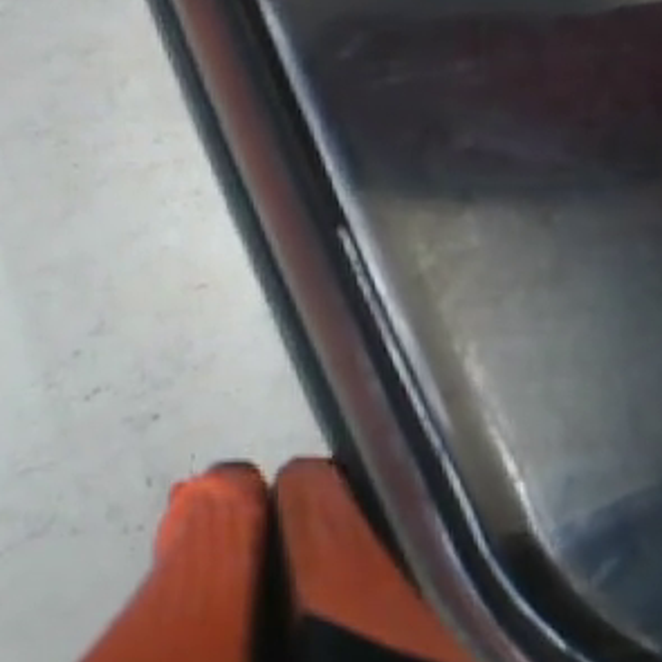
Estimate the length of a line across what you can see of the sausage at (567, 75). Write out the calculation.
Actual span ~ 3.0 cm
Edges: (563, 17), (576, 185)
Apparent span = sqrt((576 - 563)**2 + (185 - 17)**2) = 169 px
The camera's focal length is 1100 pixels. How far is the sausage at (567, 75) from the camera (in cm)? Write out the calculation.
Depth = focal length * actual span / apparent span = 1100 * 3.0 / 169 = 19.5 cm
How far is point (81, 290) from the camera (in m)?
0.188
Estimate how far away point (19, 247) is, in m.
0.188
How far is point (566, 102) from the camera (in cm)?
18.5
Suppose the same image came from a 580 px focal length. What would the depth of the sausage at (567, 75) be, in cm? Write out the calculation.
Depth = focal length * actual span / apparent span = 580 * 3.0 / 169 = 10.3 cm
